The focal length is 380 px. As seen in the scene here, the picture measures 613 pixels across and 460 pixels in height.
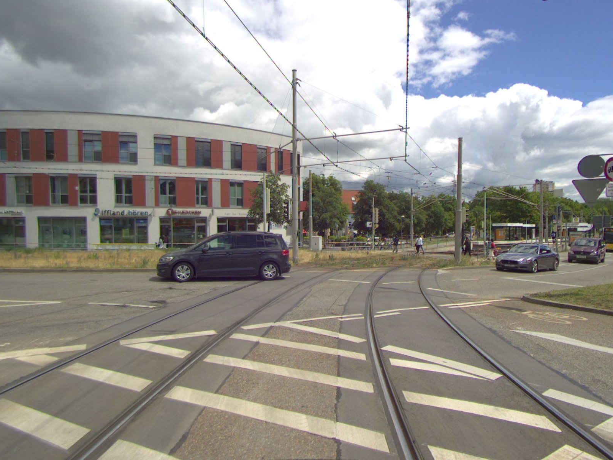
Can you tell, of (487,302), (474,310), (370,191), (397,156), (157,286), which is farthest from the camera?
(370,191)

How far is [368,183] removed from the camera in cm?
5072

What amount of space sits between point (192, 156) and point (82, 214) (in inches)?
455

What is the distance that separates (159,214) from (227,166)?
856 centimetres

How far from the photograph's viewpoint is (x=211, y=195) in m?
40.2

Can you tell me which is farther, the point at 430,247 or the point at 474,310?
the point at 430,247

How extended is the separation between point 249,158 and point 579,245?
31958 millimetres

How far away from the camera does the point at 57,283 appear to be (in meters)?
11.6

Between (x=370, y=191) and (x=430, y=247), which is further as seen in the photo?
(x=370, y=191)

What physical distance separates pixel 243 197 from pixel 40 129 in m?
19.7

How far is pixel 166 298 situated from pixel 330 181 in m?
71.3

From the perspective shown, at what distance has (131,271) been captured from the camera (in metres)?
14.8

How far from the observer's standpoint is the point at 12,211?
35740mm

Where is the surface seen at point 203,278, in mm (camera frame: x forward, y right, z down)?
(12185, -3304, 1484)

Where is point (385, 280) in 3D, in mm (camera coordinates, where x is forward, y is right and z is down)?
(13605, 2845, 1740)

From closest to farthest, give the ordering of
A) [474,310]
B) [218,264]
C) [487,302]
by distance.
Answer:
1. [474,310]
2. [487,302]
3. [218,264]

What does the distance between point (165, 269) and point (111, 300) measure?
6.22 meters

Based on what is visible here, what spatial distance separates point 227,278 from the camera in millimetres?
13277

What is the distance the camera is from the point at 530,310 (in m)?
8.28

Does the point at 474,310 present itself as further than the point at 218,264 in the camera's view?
No

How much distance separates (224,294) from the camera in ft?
31.8

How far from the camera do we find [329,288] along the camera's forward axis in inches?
437

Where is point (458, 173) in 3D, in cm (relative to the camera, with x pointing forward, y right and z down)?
(2164, 878, -315)
